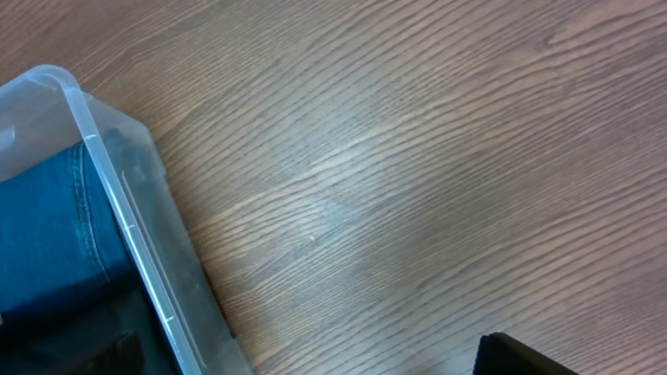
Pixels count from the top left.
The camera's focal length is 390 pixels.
Can you tell me how I should move the hand, sideways, vertically and forward or back, to get to the container at (37, 114)? Reply in plain English.
Answer: Relative to the gripper's fingertips, the container at (37, 114) is positioned 0.256 metres to the left, 0.007 metres up and 0.287 metres forward.
In the direction the gripper is pointing, how far off is the blue cloth at (50, 246)? Reply in plain English.
Answer: The approach depth from the fingertips to the blue cloth at (50, 246) is about 0.258 metres.
Relative to the gripper, how far over to the left or right is the blue cloth at (50, 246)? Reply in plain English.
Answer: To be in line with the blue cloth at (50, 246), the fingertips should slide 0.260 metres to the left.
